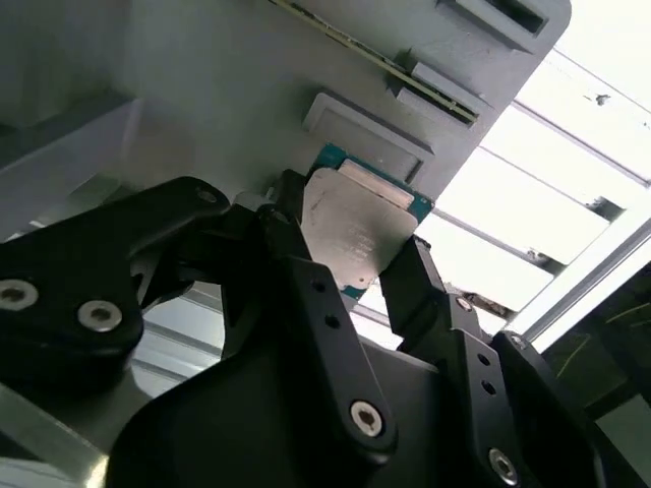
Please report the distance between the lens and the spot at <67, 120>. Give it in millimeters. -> 141 mm
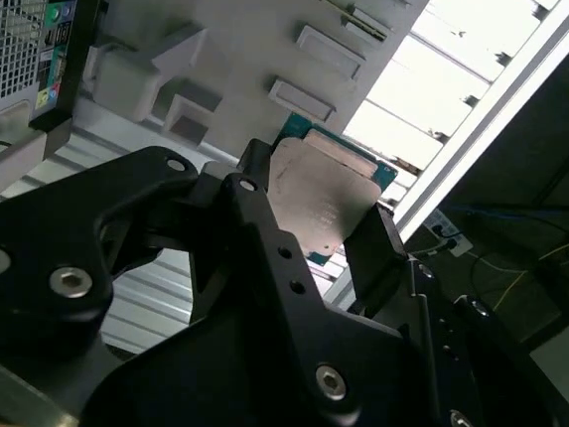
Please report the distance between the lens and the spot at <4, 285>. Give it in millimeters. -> 58 mm
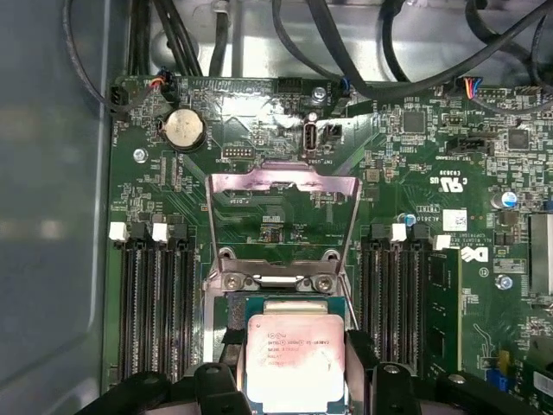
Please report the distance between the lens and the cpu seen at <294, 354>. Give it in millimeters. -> 150 mm
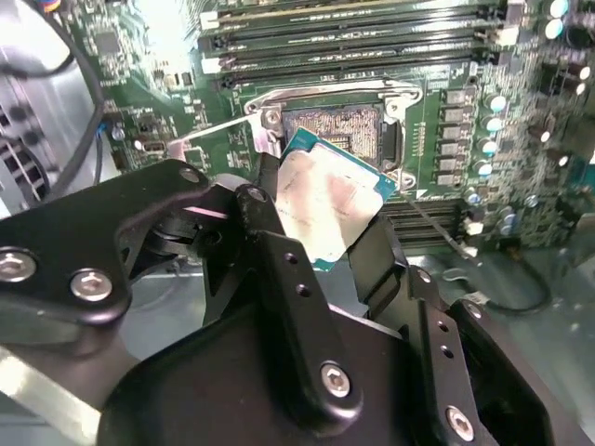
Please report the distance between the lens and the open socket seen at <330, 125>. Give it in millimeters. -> 221 mm
